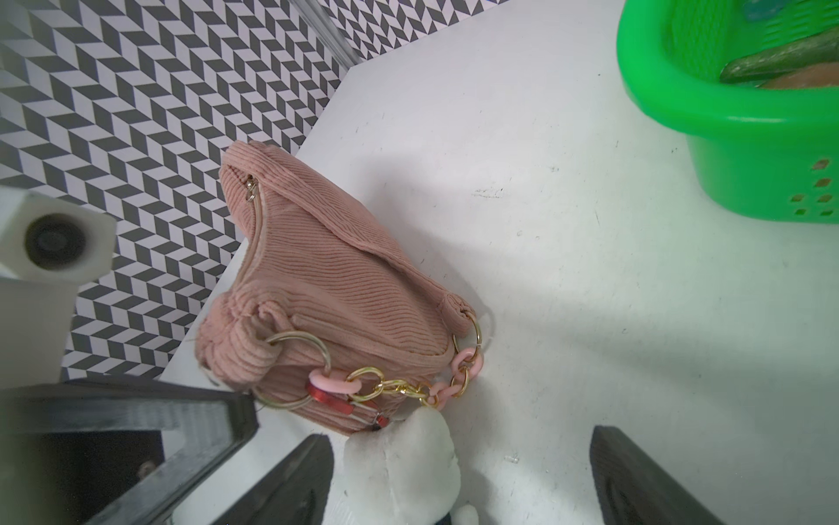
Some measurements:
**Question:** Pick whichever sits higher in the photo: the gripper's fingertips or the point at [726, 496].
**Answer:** the gripper's fingertips

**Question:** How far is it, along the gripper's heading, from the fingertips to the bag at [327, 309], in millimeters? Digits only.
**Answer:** 56

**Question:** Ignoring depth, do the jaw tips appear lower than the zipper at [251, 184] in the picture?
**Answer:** yes

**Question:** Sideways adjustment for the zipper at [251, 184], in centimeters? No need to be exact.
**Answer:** left by 12

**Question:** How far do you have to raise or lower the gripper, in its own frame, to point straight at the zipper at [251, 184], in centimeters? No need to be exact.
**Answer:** up by 5

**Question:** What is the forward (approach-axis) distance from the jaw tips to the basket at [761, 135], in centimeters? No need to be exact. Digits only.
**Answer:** 3

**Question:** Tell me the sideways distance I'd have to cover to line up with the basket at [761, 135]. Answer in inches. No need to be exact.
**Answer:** right by 4

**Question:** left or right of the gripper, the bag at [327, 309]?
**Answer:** left

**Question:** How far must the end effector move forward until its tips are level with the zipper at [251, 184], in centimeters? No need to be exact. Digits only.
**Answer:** 13

